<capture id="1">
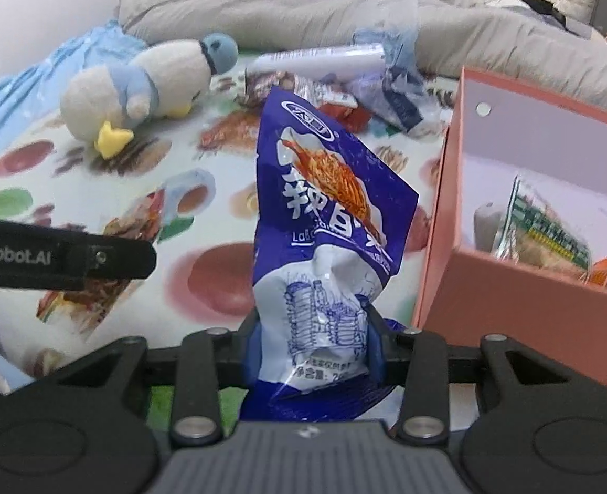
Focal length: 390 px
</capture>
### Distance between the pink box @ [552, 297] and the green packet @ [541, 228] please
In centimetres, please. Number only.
13.4

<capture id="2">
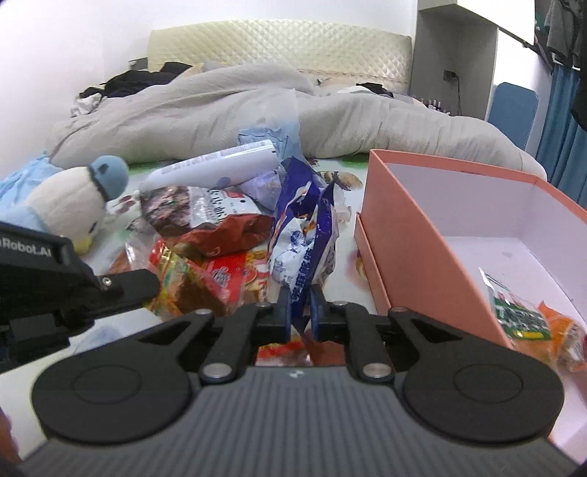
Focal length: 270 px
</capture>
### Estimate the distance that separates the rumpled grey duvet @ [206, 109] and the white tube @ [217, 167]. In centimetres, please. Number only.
25.8

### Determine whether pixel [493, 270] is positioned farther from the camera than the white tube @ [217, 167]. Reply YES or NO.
NO.

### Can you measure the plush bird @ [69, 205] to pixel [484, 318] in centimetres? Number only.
38.8

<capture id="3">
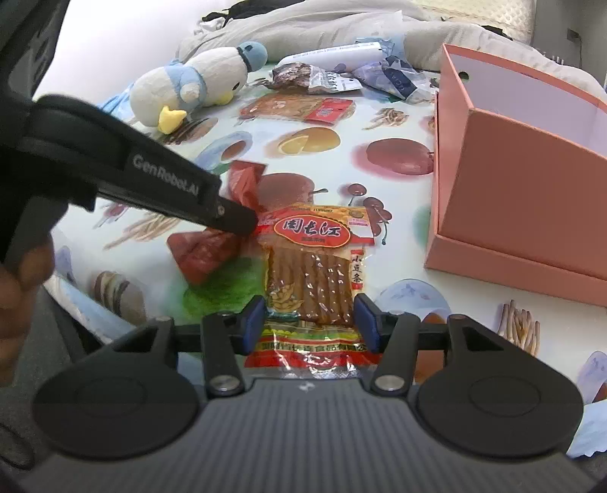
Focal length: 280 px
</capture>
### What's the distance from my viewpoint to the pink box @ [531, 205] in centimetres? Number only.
12.5

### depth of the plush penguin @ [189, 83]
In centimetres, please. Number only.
36.8

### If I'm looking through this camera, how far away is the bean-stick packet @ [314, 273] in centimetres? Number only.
15.6

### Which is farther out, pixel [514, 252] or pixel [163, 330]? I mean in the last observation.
pixel [514, 252]

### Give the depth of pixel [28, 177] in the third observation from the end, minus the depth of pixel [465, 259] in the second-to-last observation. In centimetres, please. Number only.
9.7

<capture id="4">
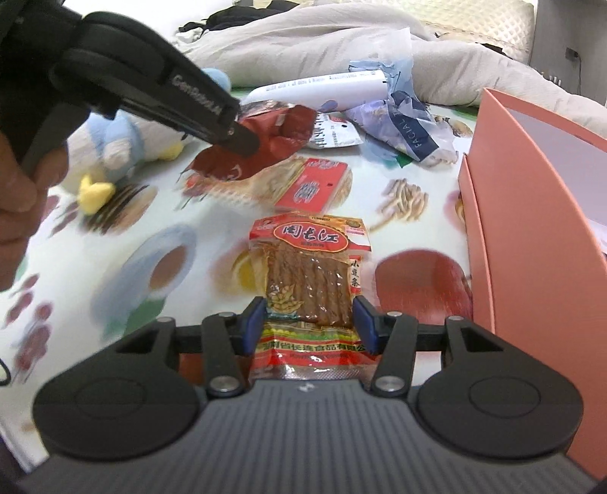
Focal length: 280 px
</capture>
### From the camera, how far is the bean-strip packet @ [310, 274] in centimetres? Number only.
15.5

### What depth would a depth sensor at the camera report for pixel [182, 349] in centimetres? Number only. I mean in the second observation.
6.4

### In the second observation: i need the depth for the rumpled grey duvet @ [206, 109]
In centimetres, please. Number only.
55.4

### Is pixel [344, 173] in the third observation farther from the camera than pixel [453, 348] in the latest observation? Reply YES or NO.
YES.

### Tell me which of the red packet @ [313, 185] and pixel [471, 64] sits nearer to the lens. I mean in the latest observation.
red packet @ [313, 185]

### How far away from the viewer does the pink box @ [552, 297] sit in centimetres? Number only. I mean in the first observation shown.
17.4

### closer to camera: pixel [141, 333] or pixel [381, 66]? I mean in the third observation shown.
pixel [141, 333]

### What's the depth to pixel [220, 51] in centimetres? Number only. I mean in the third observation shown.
40.3

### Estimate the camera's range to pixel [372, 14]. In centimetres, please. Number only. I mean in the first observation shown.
65.0

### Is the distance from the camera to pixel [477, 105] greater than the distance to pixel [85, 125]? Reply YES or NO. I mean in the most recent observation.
YES.

